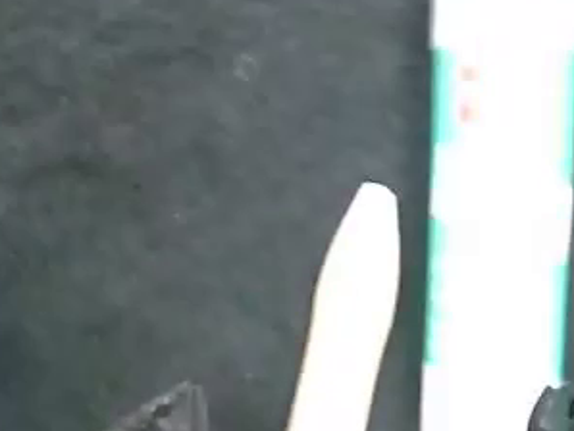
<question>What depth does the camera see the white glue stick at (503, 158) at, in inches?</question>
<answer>About 5.9 inches from the camera.</answer>
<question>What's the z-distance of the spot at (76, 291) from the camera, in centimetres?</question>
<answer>That's 15.4 centimetres.</answer>
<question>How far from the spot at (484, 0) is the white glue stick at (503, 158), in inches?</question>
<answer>approx 1.0 inches</answer>
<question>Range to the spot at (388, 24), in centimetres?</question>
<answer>Depth: 16.2 centimetres.</answer>
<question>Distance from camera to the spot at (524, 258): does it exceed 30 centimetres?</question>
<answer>no</answer>
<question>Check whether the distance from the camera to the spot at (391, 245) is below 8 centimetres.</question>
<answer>no</answer>
